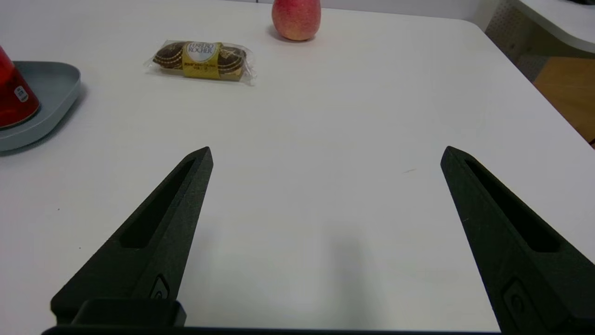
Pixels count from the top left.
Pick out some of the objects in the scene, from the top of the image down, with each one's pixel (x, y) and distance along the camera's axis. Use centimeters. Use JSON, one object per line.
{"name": "red apple", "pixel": [294, 20], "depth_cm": 41.6}
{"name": "Ferrero Rocher chocolate pack", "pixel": [214, 60], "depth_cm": 34.4}
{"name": "gray plastic tray", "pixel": [56, 85], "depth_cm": 32.4}
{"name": "red soda can", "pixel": [18, 103], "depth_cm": 27.6}

